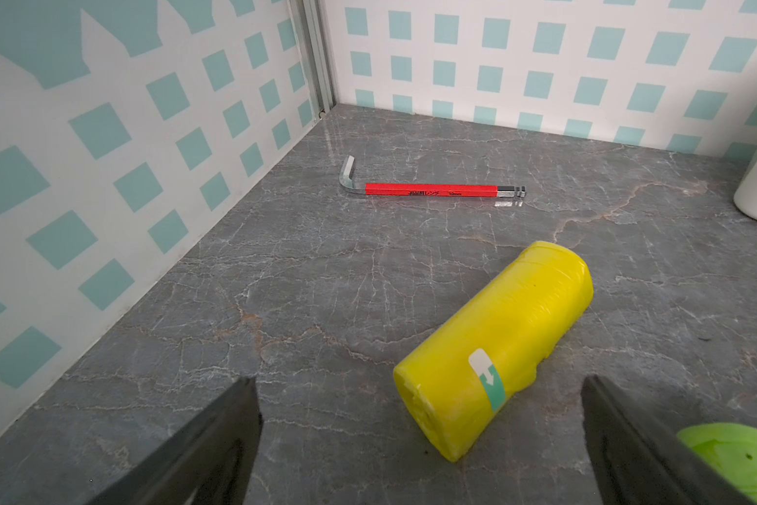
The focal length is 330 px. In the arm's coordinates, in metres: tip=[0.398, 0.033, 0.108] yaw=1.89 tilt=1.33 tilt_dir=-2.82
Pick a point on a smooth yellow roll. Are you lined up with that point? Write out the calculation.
Smooth yellow roll: pixel (478, 359)
Going straight down, the gripper lands at: (418, 491)
Error right in the image ≈ 0.030 m
Error up in the image ≈ 0.040 m
Image right, in the arm's axes = (cos(yaw), sin(yaw)) = (cos(1.89), sin(1.89)) = (-0.314, 0.949)
Image up, in the arm's axes = (-sin(yaw), cos(yaw)) = (-0.949, -0.314)
Move = error right × image right + error up × image up = 0.030 × (-0.314, 0.949) + 0.040 × (-0.949, -0.314) = (-0.047, 0.016) m
Goal = tip + move = (0.398, 0.033) + (-0.047, 0.016) = (0.351, 0.049) m
Distance to move = √((-0.047)² + 0.016²) = 0.050 m
Lined up (within 0.02 m)? 0.050 ≥ 0.02, so no
